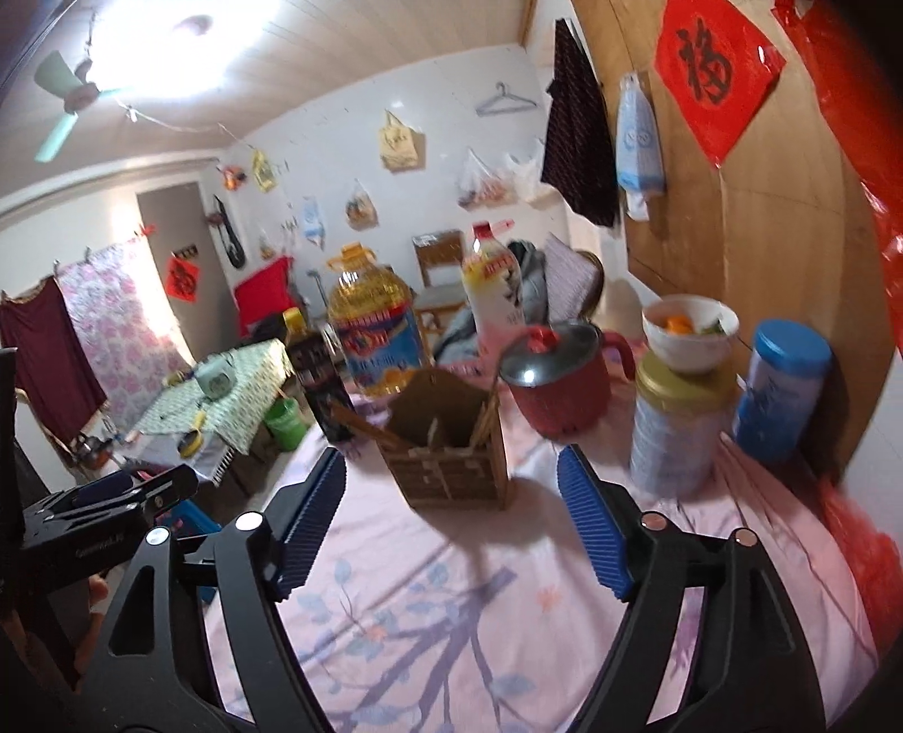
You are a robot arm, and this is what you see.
Query: Any idea how wide the red pot @ (553,370) is, in mm?
Result: 180 millimetres
Query: The red pot @ (553,370) or the white bowl @ (684,354), farther from camera?
Result: The red pot
